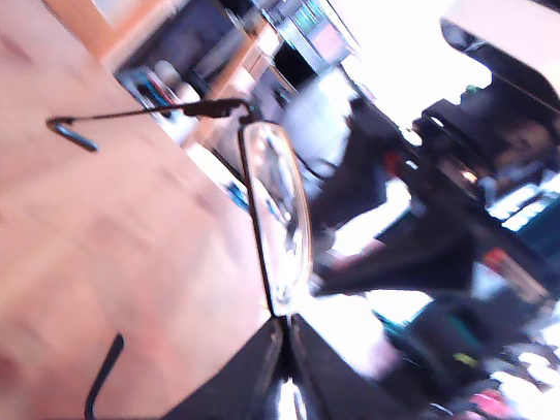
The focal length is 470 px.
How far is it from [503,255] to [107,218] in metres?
0.283

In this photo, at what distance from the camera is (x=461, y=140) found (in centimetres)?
24.1

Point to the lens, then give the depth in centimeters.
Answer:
(279,222), 12.7 centimeters

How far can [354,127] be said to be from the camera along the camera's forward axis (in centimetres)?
26.8

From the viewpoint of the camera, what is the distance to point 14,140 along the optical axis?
341mm

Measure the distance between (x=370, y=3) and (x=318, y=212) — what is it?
10.933ft

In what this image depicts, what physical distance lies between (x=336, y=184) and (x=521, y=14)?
0.392 ft

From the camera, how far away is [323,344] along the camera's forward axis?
0.359 ft

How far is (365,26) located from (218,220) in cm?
308.0

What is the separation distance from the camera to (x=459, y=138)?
24.1 centimetres

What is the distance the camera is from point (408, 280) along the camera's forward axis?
0.756 ft

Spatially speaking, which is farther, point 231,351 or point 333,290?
point 231,351

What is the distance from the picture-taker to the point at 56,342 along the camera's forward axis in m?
0.247

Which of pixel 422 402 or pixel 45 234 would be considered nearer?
pixel 45 234

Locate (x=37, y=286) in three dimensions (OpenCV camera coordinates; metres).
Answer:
(-0.138, 0.044, 0.264)

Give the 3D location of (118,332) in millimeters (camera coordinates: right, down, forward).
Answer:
(-102, 77, 289)

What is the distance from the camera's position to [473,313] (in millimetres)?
420

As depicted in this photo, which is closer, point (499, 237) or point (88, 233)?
point (499, 237)
